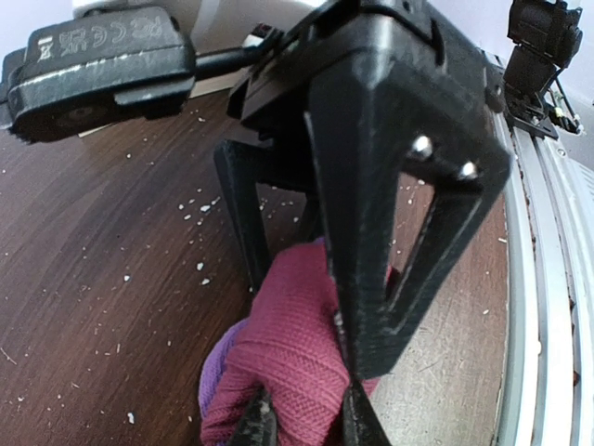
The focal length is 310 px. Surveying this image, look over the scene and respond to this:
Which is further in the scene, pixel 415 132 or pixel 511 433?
pixel 511 433

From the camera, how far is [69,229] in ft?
0.529

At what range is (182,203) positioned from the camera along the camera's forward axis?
17.9 cm

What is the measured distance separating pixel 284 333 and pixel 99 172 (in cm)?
19.7

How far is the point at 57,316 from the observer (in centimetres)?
12.7

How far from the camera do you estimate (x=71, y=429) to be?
0.095 meters

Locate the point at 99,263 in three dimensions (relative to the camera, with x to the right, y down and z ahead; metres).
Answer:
(-0.116, 0.018, 0.150)

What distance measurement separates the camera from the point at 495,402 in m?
0.115

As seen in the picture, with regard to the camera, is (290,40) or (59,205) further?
(59,205)

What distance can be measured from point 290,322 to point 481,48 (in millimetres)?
627

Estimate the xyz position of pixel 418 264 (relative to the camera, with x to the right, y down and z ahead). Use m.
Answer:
(0.031, 0.009, 0.081)

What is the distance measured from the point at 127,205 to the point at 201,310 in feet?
0.300

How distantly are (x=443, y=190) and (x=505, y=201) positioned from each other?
165mm

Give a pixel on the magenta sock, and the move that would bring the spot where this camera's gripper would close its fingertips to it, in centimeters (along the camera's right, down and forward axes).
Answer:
(283, 358), offset (-0.7, -1.8, -1.4)

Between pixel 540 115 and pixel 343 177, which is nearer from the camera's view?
pixel 343 177

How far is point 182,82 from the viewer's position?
0.065 m

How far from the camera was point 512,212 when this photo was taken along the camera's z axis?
194 millimetres

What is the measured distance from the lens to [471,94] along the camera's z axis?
0.204 feet
